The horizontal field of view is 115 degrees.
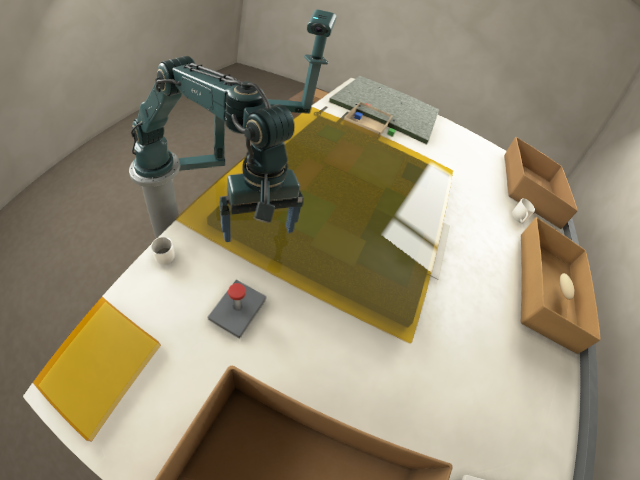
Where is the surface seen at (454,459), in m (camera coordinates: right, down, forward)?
(0.356, 0.581, 0.654)

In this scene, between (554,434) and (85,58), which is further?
(85,58)

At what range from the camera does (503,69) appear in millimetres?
2560

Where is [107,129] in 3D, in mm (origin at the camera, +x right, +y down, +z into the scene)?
(-2005, -1043, 2428)

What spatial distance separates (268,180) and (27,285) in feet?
6.597

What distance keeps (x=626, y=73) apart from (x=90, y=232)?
489.3 centimetres

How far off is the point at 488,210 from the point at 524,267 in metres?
0.346

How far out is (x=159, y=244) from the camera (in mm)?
864

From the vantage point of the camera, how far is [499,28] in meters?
2.299

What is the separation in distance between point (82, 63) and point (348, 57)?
2.733m

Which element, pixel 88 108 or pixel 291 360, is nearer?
pixel 291 360

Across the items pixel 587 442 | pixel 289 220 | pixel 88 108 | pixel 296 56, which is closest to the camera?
pixel 289 220

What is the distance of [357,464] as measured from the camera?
617 mm

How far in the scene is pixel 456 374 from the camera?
0.820 metres

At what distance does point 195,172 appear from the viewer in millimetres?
2272

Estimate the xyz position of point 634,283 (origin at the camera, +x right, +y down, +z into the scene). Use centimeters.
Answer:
(217.4, 30.1, 142.9)

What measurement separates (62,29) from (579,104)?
4707 millimetres

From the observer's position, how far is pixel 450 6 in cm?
237.4

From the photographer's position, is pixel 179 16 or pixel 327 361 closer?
pixel 327 361

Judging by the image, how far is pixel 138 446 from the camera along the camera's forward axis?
0.540 m

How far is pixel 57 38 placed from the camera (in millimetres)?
1452

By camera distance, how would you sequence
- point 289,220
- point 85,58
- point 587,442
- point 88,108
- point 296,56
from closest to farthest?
point 289,220
point 587,442
point 85,58
point 88,108
point 296,56

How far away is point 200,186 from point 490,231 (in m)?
1.894
